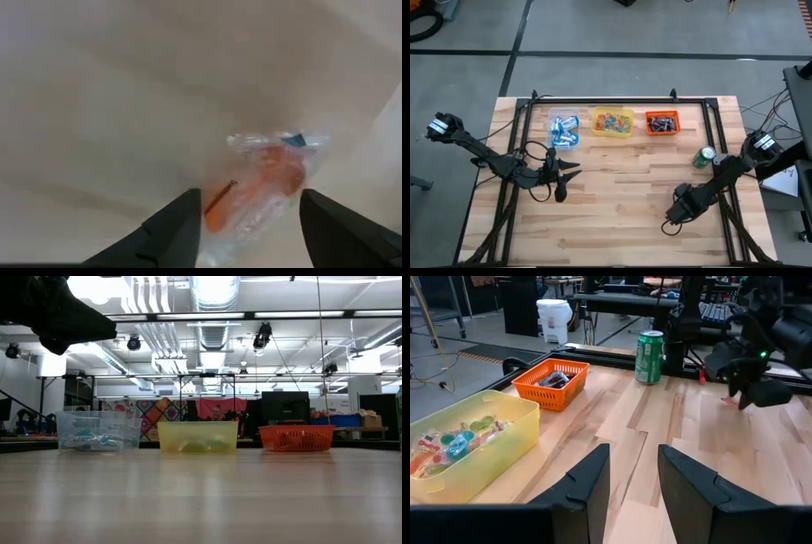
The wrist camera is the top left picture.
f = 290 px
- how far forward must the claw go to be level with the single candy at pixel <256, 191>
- I'd say 1.3 centimetres.
